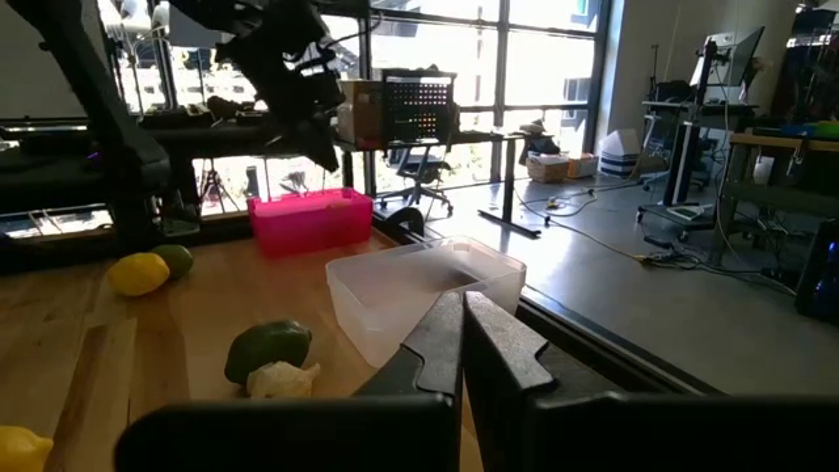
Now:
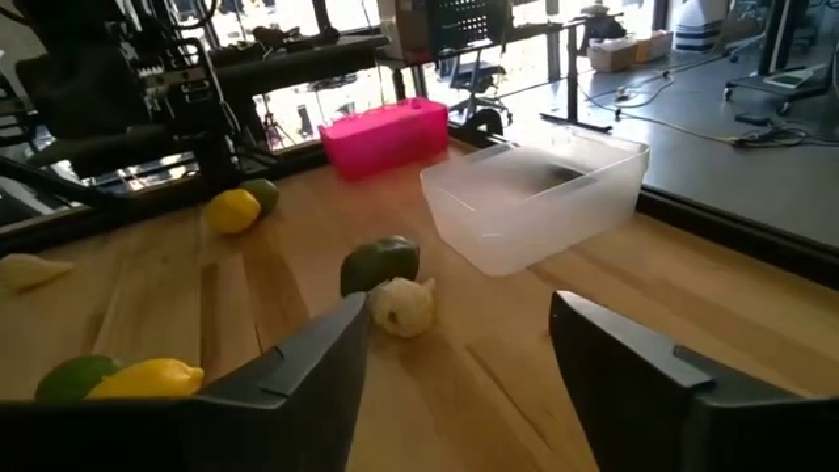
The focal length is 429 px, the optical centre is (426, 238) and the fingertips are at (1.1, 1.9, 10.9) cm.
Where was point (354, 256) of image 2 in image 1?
[245, 335]
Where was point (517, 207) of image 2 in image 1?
[404, 307]
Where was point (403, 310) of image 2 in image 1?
[279, 393]
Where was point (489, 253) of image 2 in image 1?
[372, 346]
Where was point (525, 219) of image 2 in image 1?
[408, 318]
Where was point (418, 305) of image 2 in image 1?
[295, 390]
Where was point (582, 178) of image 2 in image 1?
[474, 285]
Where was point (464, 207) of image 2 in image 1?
[355, 302]
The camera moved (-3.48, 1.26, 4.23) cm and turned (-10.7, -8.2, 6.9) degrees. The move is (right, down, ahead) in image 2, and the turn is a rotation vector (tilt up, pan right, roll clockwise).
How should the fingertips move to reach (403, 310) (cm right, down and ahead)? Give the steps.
In image 1: (279, 393)
Lens distortion: small
Corrected for the turn = (279, 393) rotated by (10.7, 8.2, -6.9) degrees = (363, 315)
Disparity in x = 363 - 403 = -40 px
Pixels from centre = 363 - 426 = -63 px
Depth = (focal length × move right - pixels from centre × move ahead) / disparity = (429 × (-3.48) - (-63) × 4.23) / (-40) = (-1492.92 - (-266.49)) / (-40) = -1226.43 / (-40) = 30.7 cm
Right of the camera = (x - centre x) × depth / focal length = (403 - 426) × 30.7 / 429 = -1.6 cm
Down from the camera = (y - centre y) × depth / focal length = (310 - 238) × 30.7 / 429 = 5.2 cm
From the fingertips = (right, down, depth) - fingertips = (-1.6, 5.2, 30.7) - (1.1, 1.9, 10.9) = (-2.7, 3.3, 19.8) cm
Would the fingertips close on that exact spot? no
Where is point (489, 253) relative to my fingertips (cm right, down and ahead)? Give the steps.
In image 1: (372, 346)
Lens distortion: small
Corrected for the turn = (372, 346) rotated by (10.7, 8.2, -6.9) degrees = (443, 265)
Disparity in x = 443 - 489 = -46 px
Pixels from centre = 443 - 426 = 17 px
Depth = (focal length × move right - pixels from centre × move ahead) / disparity = (429 × (-3.48) - 17 × 4.23) / (-46) = (-1492.92 - 71.91) / (-46) = -1564.83 / (-46) = 34.0 cm
Right of the camera = (x - centre x) × depth / focal length = (489 - 426) × 34.0 / 429 = 5.0 cm
Down from the camera = (y - centre y) × depth / focal length = (253 - 238) × 34.0 / 429 = 1.2 cm
From the fingertips = (right, down, depth) - fingertips = (5.0, 1.2, 34.0) - (1.1, 1.9, 10.9) = (3.9, -0.7, 23.1) cm
Would the fingertips close on that exact spot? no
